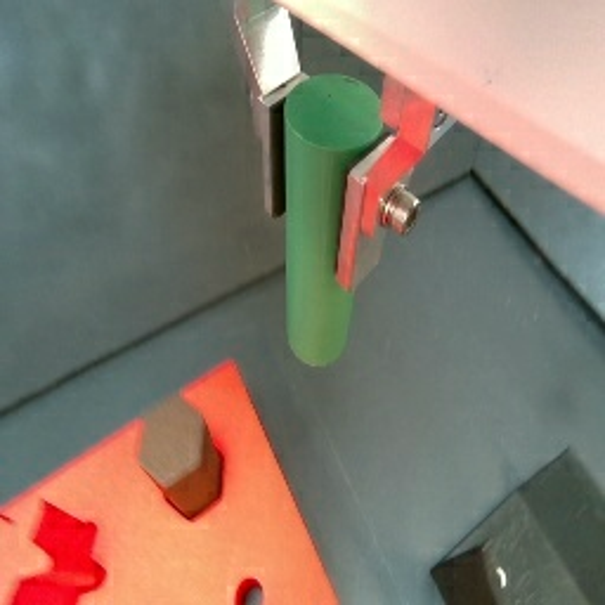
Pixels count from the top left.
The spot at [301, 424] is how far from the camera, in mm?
Maybe 276 mm.
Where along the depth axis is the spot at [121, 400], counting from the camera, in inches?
Maybe 11.0 in.
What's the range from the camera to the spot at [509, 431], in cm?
Depth: 27.9 cm.
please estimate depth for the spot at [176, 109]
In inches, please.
Around 11.0 in.
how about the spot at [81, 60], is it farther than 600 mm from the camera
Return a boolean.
false
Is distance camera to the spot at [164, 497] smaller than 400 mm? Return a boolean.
true
